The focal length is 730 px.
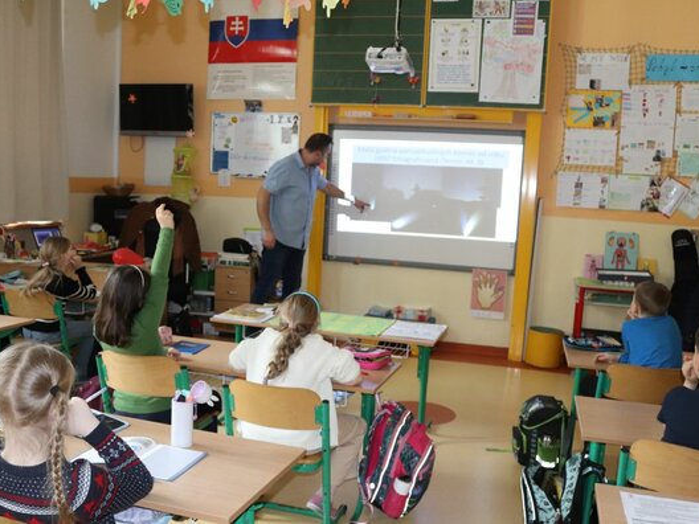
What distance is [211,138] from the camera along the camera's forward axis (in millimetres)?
6931

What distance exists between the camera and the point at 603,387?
129 inches

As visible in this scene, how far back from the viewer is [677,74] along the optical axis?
5.76m

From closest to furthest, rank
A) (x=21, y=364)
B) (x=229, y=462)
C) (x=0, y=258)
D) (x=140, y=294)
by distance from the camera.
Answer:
(x=21, y=364) < (x=229, y=462) < (x=140, y=294) < (x=0, y=258)

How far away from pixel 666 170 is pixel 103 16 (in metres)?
5.24

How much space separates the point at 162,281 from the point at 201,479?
4.45 ft

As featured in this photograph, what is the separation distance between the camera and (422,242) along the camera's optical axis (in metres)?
6.45

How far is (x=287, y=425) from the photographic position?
264cm

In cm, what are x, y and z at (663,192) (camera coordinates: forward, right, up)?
(588, 254, 56)

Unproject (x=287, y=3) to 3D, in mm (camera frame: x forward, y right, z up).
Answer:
(2996, -253, 1063)

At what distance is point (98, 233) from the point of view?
669cm

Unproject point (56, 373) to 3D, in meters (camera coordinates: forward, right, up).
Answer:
(1.69, -0.68, -0.26)

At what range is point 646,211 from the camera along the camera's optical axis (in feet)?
19.5

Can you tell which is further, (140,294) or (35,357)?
(140,294)

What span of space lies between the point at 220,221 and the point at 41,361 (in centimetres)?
538

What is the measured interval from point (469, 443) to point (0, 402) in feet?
9.98

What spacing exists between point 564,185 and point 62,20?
14.8 feet

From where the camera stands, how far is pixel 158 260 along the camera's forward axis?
321cm

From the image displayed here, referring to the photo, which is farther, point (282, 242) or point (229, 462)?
point (282, 242)

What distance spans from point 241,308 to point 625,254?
11.0 ft

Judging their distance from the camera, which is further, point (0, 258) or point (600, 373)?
point (0, 258)

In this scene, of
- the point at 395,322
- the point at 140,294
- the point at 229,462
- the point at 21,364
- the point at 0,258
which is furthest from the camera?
the point at 0,258

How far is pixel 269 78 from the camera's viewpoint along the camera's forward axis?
21.9ft
